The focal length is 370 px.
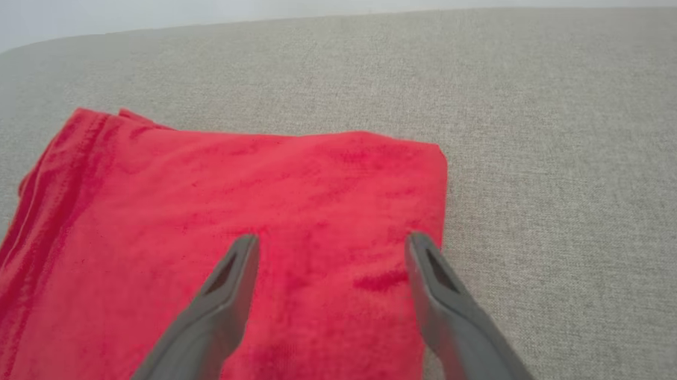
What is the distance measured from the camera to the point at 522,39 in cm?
30.2

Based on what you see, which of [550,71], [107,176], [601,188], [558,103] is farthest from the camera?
[550,71]

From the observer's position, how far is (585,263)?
160 millimetres

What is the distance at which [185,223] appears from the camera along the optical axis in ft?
0.579

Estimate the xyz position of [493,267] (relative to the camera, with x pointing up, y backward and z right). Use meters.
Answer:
(-0.036, -0.166, 0.072)

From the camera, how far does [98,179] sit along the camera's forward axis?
0.683ft

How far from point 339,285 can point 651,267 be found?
0.460 ft

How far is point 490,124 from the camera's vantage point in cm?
22.8

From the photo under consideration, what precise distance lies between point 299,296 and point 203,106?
0.197m

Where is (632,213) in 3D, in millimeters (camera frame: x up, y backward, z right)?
(-11, -173, 144)

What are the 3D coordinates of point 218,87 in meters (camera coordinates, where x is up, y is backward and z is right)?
(0.081, -0.305, -0.096)

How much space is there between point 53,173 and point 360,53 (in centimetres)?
23.3

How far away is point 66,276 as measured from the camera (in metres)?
0.174

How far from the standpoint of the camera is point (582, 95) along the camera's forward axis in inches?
9.39

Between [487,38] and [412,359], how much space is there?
0.278 metres

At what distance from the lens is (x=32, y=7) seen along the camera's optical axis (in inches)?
25.97

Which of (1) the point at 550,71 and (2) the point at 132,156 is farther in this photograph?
(1) the point at 550,71

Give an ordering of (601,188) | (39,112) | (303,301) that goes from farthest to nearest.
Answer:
1. (39,112)
2. (601,188)
3. (303,301)

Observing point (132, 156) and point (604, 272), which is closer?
point (604, 272)

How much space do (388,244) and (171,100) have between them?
0.758 feet

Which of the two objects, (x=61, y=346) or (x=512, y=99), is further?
(x=512, y=99)

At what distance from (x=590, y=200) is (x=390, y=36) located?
0.222 meters

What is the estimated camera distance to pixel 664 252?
158mm
